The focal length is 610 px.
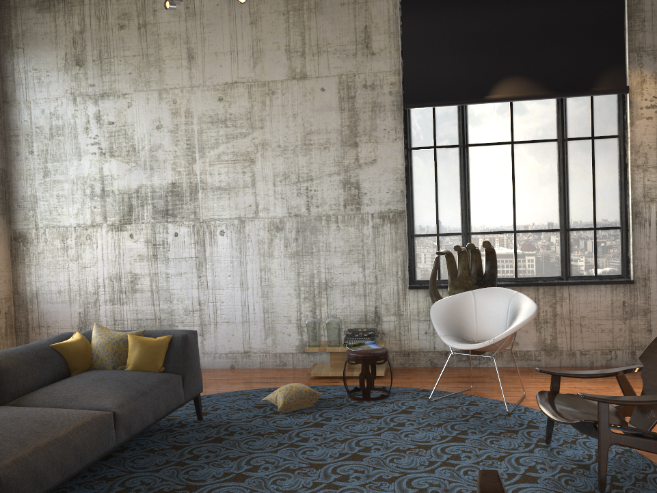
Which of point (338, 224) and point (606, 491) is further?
point (338, 224)

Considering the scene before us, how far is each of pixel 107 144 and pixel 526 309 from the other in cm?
547

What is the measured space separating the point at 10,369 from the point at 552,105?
19.9ft

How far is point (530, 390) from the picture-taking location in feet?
19.4

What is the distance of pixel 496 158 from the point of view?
710 cm

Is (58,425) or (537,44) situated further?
(537,44)

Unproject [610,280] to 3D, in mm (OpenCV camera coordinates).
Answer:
(3218, 383, 6885)

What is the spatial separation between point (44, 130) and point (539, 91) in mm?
6140

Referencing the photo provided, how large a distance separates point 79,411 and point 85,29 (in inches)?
224

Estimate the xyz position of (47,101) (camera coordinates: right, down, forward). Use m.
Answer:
(-3.62, -1.86, 7.88)

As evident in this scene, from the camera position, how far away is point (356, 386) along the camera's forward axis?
6.16 metres

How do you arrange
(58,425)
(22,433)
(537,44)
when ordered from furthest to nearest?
(537,44), (58,425), (22,433)

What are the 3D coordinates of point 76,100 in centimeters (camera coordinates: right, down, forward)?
(-321, -186, 781)

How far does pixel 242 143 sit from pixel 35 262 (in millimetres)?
3181

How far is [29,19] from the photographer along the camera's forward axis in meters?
7.89

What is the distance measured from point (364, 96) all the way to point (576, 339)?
3740 mm

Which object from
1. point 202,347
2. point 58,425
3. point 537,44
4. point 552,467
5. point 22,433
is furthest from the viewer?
point 202,347

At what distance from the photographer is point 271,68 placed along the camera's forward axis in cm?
740

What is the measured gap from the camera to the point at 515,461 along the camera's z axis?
4081mm

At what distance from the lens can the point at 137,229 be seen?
25.3 feet

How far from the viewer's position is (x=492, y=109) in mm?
7096

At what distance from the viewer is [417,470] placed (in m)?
4.00
